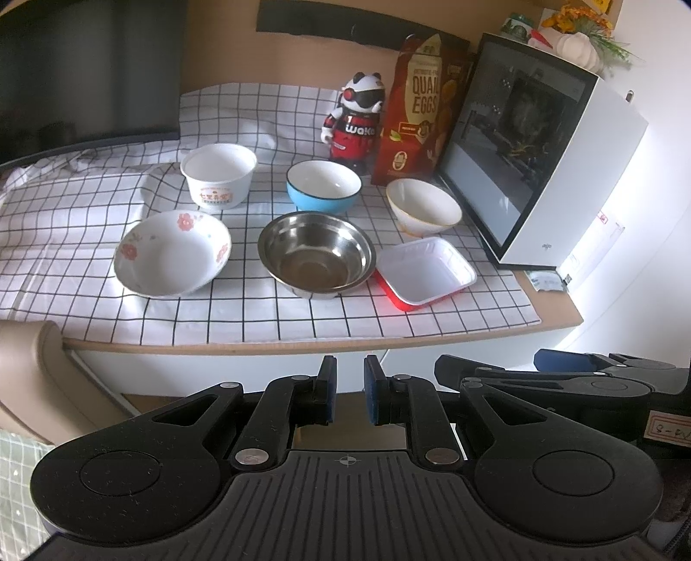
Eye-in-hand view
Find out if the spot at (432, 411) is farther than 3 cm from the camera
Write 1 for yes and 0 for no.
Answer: 1
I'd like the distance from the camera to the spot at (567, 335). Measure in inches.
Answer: 23.2 in
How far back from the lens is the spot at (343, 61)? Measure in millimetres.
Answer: 604 mm
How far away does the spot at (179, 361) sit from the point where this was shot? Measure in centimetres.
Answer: 36.8 cm
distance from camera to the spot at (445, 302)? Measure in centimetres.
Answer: 52.0 cm
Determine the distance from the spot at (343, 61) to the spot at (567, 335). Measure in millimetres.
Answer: 800 mm
